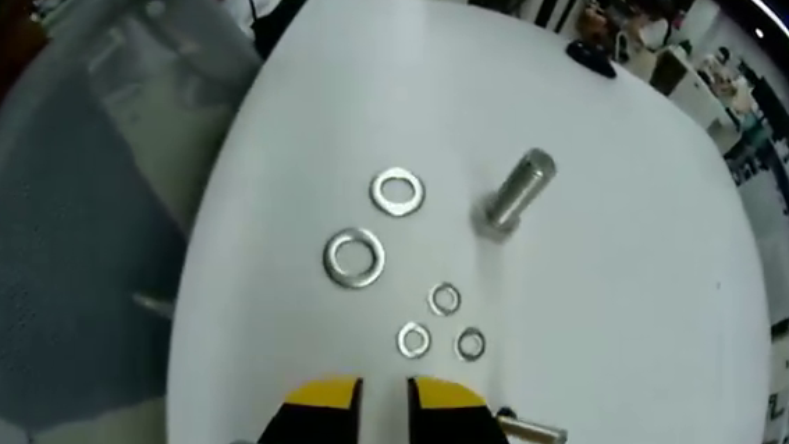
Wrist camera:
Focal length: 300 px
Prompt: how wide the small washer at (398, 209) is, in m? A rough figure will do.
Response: Just about 0.03 m.

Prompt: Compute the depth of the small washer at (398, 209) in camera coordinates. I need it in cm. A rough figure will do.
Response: I'd estimate 18 cm.

